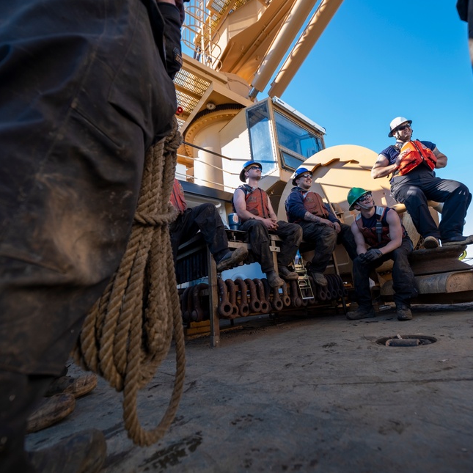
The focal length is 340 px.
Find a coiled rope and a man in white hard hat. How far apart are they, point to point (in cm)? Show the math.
Coiled rope: at (141, 302), depth ≈ 84.9 cm
Man in white hard hat: at (423, 185), depth ≈ 288.5 cm
Gap in the image plane ≈ 180.5 cm
Depth gap = 288.5 − 84.9 = 203.6 cm
Distance = √(gap in the image plane² + depth gap²) = √(180.5² + 203.6²) = 272.1 cm
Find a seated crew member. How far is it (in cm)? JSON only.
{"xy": [379, 254], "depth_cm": 265.0}
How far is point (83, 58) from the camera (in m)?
0.71
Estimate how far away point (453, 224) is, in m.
2.73
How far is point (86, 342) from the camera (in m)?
0.77
